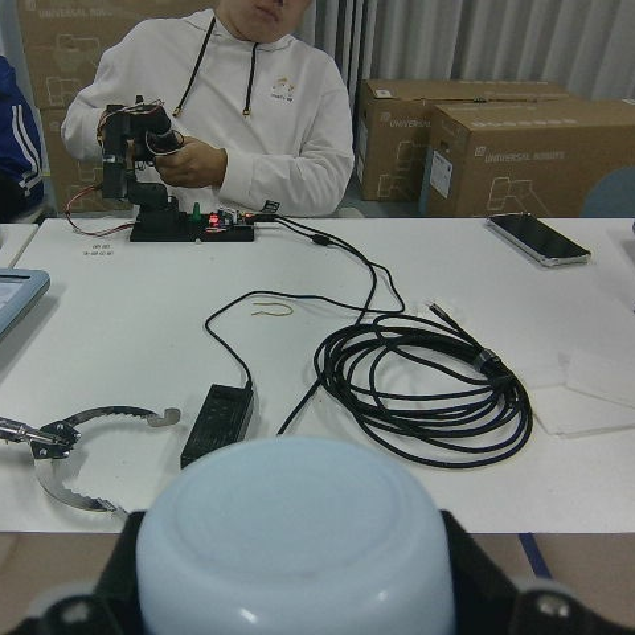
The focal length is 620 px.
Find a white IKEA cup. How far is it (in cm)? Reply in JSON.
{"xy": [289, 535], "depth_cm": 11.0}
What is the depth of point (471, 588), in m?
0.120
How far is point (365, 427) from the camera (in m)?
0.615
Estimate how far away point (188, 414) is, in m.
0.638
